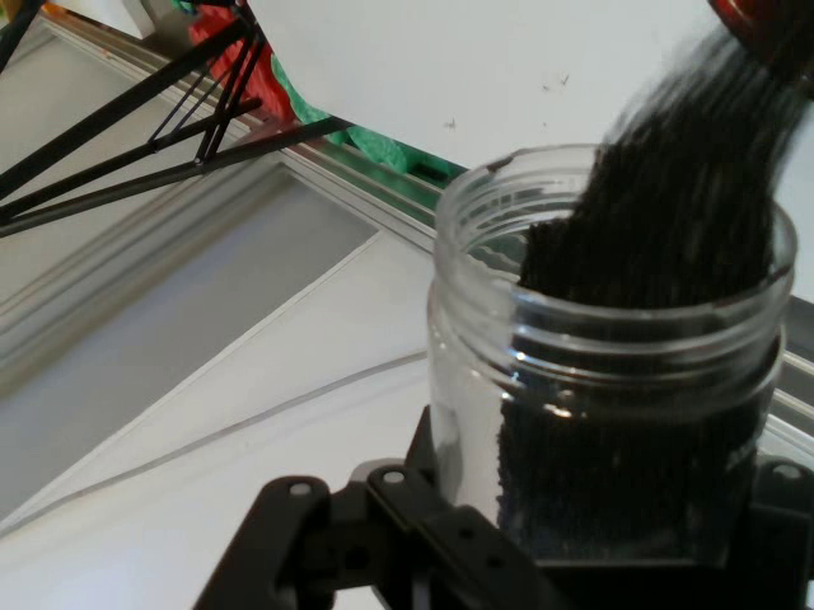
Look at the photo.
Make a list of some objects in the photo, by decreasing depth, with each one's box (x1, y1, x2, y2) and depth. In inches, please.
1. red plastic object: [190, 6, 295, 122]; 41.9 in
2. green plastic object: [272, 55, 454, 177]; 34.4 in

